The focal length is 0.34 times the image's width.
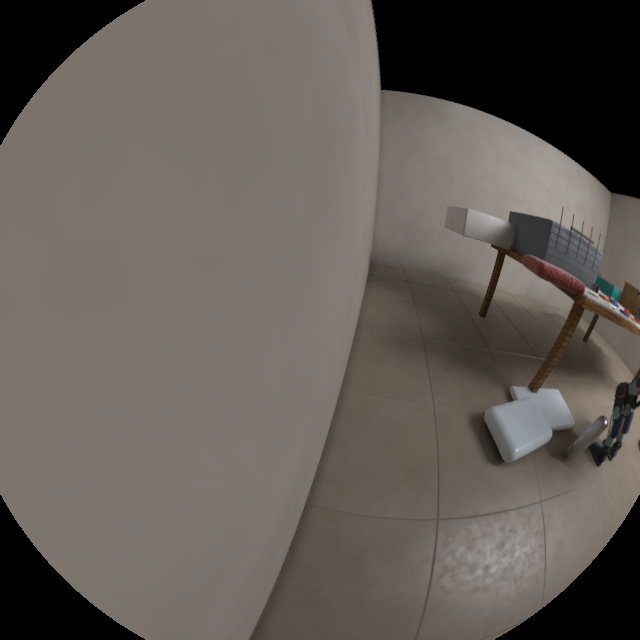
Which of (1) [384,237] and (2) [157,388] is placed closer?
(2) [157,388]

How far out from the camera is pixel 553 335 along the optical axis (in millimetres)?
1516

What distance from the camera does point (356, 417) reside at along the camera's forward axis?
929 mm

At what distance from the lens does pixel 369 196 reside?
1.043 metres

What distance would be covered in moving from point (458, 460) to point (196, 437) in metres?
1.054

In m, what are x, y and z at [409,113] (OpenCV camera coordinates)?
(1.158, -2.672, 1.769)

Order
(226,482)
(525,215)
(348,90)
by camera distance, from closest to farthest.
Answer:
(226,482), (348,90), (525,215)

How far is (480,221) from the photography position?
48.08 inches

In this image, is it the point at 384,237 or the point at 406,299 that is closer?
the point at 406,299

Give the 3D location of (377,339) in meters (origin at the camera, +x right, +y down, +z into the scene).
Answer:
(0.390, 0.132, 1.453)

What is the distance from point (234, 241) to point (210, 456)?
0.114m

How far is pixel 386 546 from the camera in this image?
42.7 cm

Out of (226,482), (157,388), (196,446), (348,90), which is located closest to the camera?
(157,388)

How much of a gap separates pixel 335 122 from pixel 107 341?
323mm

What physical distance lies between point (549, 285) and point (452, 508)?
3.948 meters

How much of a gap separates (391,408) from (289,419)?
87.9cm

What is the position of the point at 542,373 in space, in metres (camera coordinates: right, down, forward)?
(1.335, 0.321, 0.802)

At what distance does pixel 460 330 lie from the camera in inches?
61.95

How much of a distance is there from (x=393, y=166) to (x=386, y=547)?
3.376 metres

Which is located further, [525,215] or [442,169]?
[442,169]

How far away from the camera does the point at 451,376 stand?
113.7 cm

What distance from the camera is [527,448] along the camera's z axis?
54.8cm

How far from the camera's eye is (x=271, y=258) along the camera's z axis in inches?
5.38
